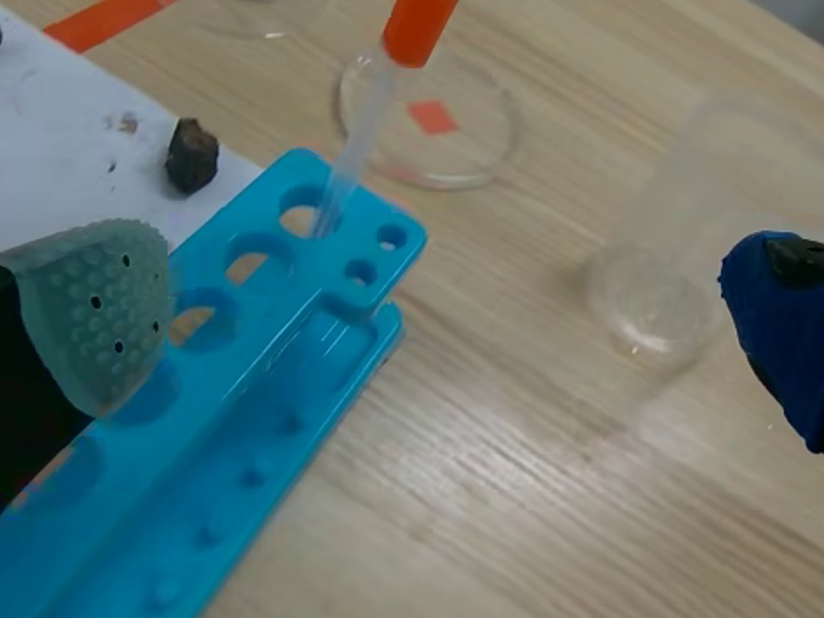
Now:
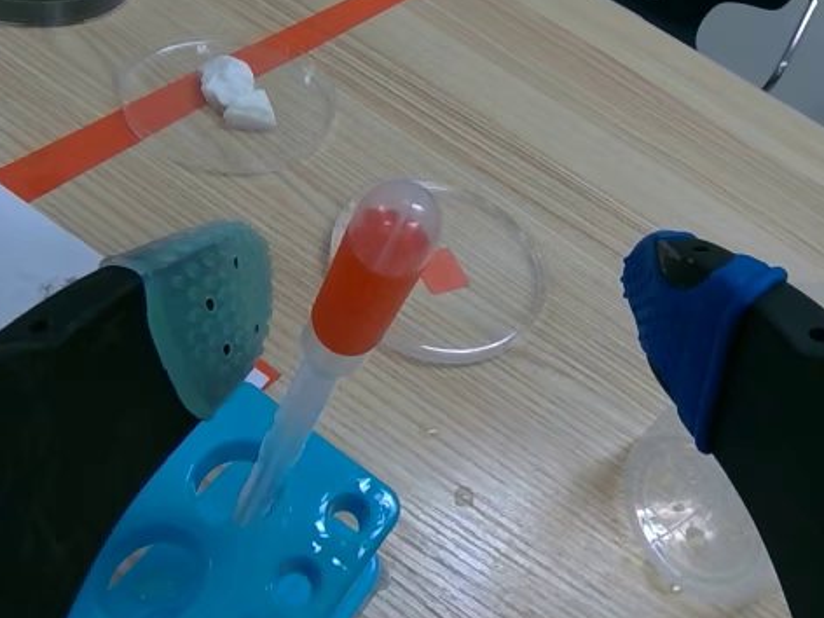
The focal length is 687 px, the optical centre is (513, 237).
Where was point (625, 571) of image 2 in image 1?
[594, 338]
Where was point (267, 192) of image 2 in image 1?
[280, 52]
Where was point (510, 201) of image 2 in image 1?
[489, 65]
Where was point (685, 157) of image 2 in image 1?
[641, 34]
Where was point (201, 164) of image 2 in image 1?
[221, 28]
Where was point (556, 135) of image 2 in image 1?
[526, 12]
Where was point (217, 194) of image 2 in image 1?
[237, 52]
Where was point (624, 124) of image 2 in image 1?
[586, 5]
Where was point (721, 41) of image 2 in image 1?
out of view
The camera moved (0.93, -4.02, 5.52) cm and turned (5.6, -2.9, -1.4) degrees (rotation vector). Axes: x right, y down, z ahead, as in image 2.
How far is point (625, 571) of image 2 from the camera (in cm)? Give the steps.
Same point in image 1: (594, 338)
Lens distortion: small
With the camera's turn undone = (594, 338) rotated by (-5.6, 2.9, 1.4) degrees = (628, 411)
Parallax in y = 411 - 571 = -160 px
Pixels from centre = 411 - 237 = 174 px
Depth = (focal length × move down - pixels from centre × move ahead) / parallax = (687 × (-4.02) - 174 × 5.52) / (-160) = (-2761.74 - 960.48) / (-160) = -3722.22 / (-160) = 23.3 cm
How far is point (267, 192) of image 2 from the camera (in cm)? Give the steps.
Same point in image 1: (280, 52)
Lens distortion: small
With the camera's turn undone = (280, 52) rotated by (-5.6, 2.9, 1.4) degrees = (326, 120)
Parallax in y = 120 - 192 = -72 px
Pixels from centre = 120 - 237 = -117 px
Depth = (focal length × move down - pixels from centre × move ahead) / parallax = (687 × (-4.02) - (-117) × 5.52) / (-72) = (-2761.74 - (-645.84)) / (-72) = -2115.9 / (-72) = 29.4 cm
